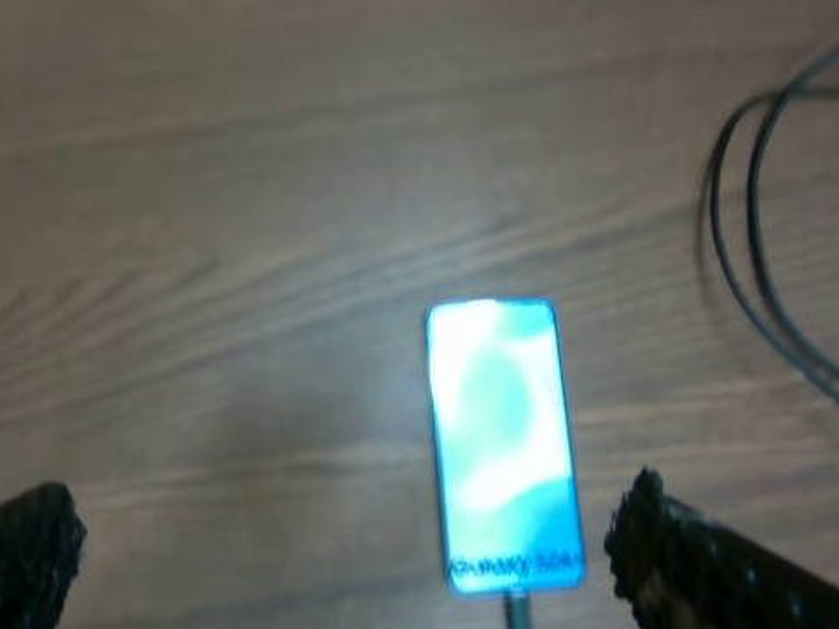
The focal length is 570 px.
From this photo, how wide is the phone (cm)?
7.5 cm or so.
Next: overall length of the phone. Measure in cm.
close to 16.0 cm
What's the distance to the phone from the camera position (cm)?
It's roughly 32.2 cm from the lens.
